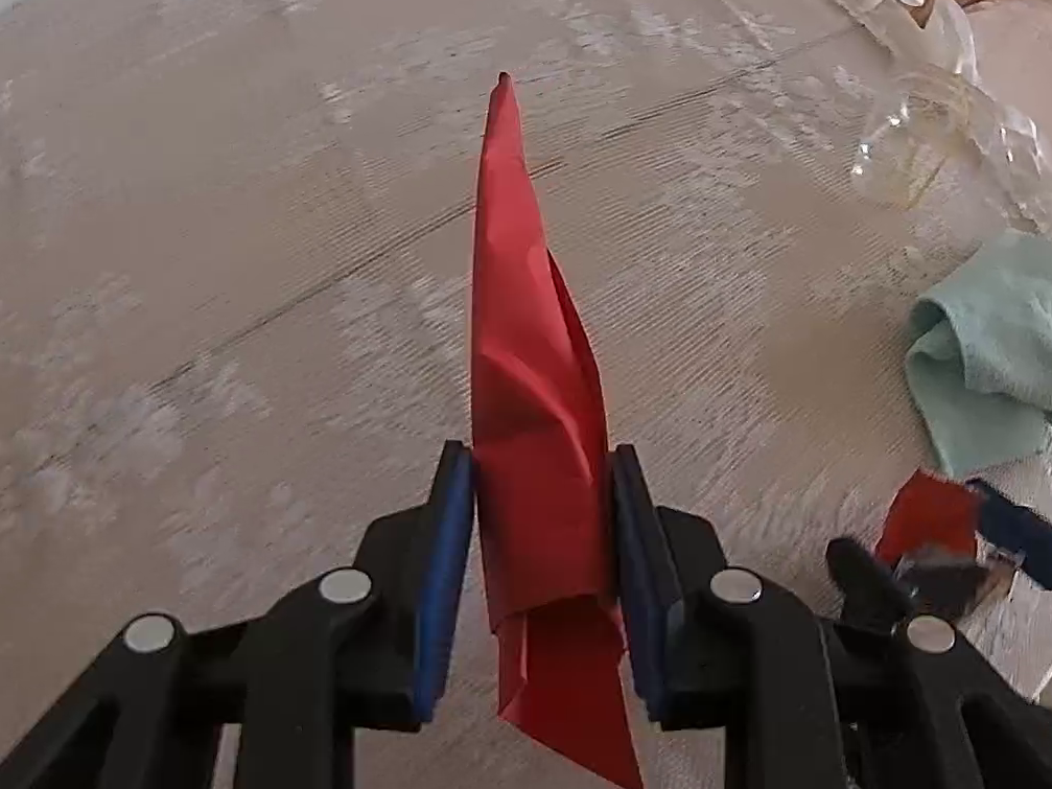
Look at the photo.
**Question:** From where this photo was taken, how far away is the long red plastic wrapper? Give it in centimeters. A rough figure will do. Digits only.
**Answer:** 12

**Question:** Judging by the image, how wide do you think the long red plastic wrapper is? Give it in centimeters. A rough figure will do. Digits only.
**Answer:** 3

